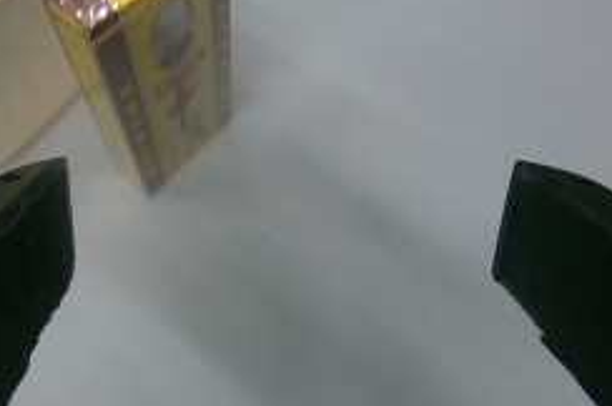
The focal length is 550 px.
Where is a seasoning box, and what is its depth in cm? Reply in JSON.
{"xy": [139, 6], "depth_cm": 16.1}
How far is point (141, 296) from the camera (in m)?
0.24
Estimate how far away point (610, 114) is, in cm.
27.3
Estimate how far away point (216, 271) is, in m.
0.24
